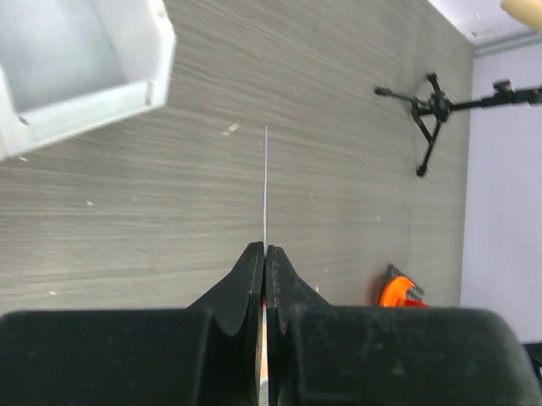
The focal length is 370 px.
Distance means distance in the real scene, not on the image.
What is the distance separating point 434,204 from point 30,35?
2.277 ft

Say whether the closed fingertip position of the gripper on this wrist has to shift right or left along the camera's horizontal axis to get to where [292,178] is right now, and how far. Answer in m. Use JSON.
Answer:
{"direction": "right", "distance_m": 0.030}

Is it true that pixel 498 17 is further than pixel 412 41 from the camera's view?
Yes

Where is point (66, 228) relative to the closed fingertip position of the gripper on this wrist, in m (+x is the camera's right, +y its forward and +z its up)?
(-0.156, 0.134, -0.001)

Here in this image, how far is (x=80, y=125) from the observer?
0.26 metres

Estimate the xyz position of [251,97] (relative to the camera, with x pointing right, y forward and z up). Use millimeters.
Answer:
(-22, 403, 116)

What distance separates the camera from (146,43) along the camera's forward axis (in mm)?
265

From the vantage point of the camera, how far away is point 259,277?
0.10 m

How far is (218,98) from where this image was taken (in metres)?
0.38

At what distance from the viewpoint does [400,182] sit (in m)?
0.63

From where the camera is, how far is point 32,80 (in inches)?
10.38

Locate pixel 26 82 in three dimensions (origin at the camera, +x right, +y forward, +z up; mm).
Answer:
(-176, 261, 87)

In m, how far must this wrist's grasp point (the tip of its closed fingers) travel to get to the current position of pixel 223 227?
0.24

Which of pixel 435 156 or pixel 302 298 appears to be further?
pixel 435 156

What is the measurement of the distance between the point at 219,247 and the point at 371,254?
0.29 meters

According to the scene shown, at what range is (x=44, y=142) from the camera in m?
0.24

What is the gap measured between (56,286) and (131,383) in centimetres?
29.7

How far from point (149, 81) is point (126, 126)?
0.05 metres

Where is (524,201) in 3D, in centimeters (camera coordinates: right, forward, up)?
(54.4, 77.9, 0.3)

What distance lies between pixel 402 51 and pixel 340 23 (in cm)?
17.4

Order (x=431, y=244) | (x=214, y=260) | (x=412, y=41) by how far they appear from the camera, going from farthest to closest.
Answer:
1. (x=431, y=244)
2. (x=412, y=41)
3. (x=214, y=260)

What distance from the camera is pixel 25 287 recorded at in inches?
10.43

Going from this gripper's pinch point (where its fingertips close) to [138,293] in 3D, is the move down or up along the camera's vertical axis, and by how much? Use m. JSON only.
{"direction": "down", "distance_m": 0.062}

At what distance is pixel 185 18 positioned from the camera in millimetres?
347

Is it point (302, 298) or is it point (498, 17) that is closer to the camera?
point (302, 298)

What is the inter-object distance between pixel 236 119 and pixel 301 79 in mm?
121

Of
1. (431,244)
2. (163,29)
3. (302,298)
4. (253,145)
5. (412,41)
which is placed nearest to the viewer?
(302,298)
